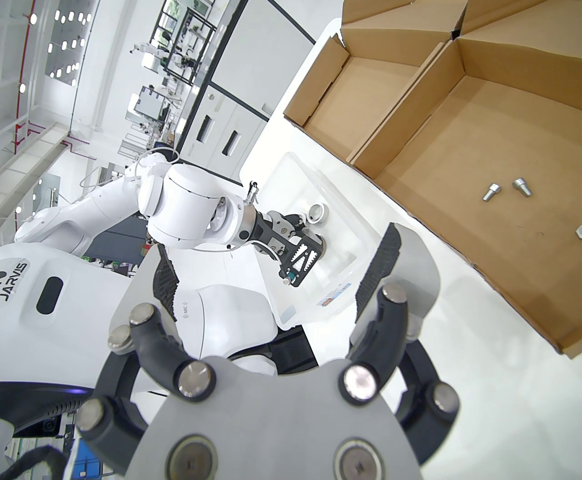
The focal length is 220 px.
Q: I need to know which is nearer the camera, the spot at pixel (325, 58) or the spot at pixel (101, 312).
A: spot at pixel (101, 312)
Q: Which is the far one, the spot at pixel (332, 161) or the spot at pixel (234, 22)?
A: spot at pixel (234, 22)
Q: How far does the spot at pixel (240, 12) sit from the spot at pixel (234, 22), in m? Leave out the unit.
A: 0.039
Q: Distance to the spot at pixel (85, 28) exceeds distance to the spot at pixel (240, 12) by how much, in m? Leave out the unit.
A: 3.716
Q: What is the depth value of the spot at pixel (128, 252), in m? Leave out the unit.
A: 4.508
